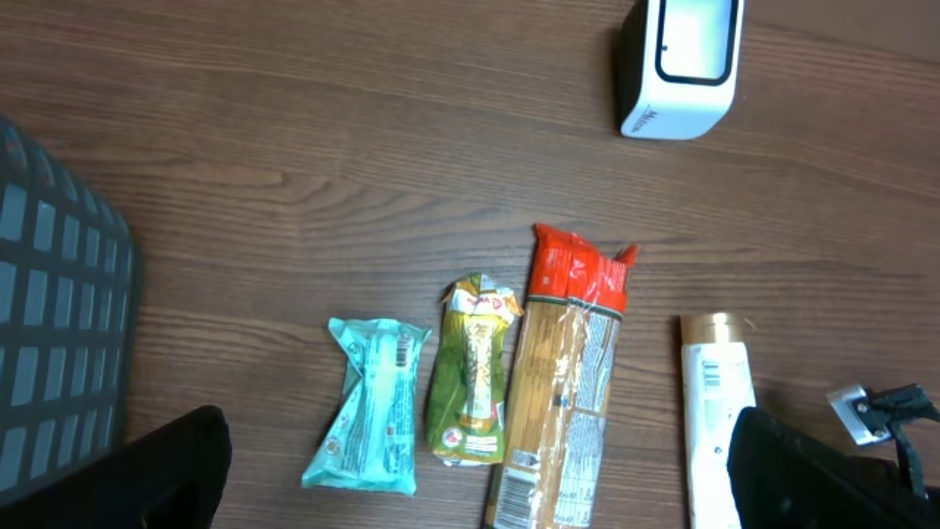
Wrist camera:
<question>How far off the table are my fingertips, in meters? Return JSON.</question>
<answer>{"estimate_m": 0.303}</answer>
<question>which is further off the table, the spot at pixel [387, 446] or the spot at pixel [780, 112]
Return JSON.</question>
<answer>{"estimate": "spot at pixel [387, 446]"}</answer>
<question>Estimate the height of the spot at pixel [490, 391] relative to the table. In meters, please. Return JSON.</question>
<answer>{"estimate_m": 0.053}</answer>
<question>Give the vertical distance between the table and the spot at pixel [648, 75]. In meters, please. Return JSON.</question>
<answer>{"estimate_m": 0.063}</answer>
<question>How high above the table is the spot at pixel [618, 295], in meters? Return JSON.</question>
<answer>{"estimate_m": 0.043}</answer>
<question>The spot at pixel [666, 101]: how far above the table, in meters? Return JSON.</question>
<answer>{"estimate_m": 0.057}</answer>
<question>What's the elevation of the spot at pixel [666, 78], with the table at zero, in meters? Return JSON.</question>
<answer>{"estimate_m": 0.065}</answer>
